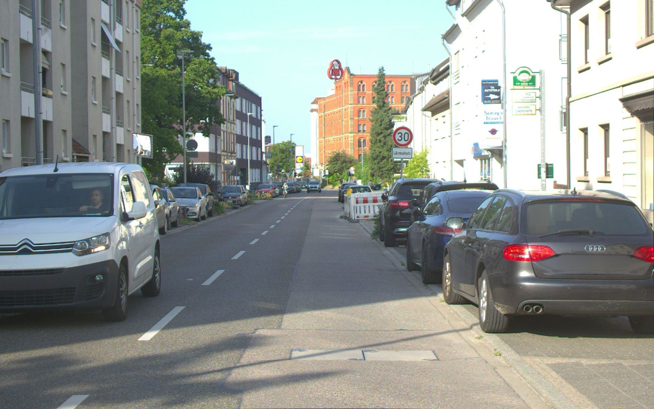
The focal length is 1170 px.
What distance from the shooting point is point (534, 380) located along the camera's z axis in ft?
29.7

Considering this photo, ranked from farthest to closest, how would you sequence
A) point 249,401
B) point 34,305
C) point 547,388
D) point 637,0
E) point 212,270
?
1. point 637,0
2. point 212,270
3. point 34,305
4. point 547,388
5. point 249,401

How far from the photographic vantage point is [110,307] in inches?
504

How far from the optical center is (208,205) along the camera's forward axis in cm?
4880

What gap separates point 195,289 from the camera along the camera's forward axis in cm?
1632

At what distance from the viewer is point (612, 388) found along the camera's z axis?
8515mm

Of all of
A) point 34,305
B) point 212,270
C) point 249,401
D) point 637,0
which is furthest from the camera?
point 637,0

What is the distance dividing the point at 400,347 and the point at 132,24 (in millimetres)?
55001

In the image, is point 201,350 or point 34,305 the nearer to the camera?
point 201,350

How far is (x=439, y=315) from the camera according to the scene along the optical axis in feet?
43.5

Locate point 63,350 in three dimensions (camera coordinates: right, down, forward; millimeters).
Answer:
(-2380, 1360, 10636)

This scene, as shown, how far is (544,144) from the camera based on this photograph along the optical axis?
45382mm

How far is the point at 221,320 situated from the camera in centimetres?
1271

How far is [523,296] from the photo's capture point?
431 inches

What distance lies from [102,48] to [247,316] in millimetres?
43701

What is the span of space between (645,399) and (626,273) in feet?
9.27

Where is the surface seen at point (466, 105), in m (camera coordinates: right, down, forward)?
(7.66, -5.10, 63.11)

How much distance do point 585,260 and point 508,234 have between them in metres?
0.79

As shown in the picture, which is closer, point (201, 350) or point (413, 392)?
point (413, 392)

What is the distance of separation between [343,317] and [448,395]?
15.6 feet

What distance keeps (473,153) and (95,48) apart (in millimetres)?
19610

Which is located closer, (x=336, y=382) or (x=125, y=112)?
(x=336, y=382)

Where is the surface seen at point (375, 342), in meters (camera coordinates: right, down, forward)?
(0.48, 1.34, 11.09)
